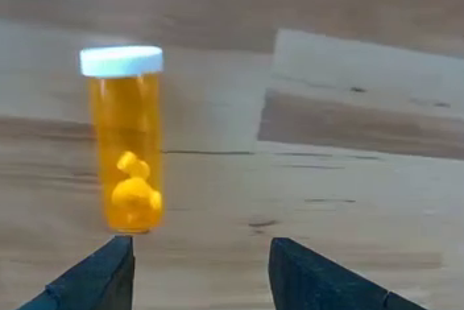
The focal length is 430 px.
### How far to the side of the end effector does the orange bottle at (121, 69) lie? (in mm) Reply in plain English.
The arm's lateral step to align the jaws with the orange bottle at (121, 69) is 26 millimeters left.

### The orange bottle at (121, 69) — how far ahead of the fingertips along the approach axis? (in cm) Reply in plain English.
The gripper's remaining advance to be level with the orange bottle at (121, 69) is 5 centimeters.

